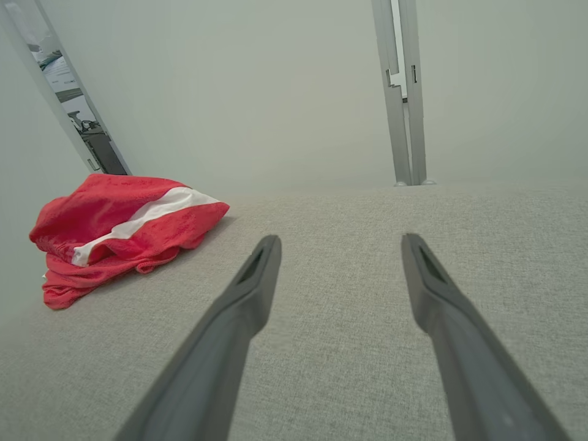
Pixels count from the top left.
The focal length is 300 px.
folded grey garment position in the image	No folded grey garment in this image.
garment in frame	True.
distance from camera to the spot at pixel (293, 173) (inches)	34
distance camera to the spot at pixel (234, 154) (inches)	36
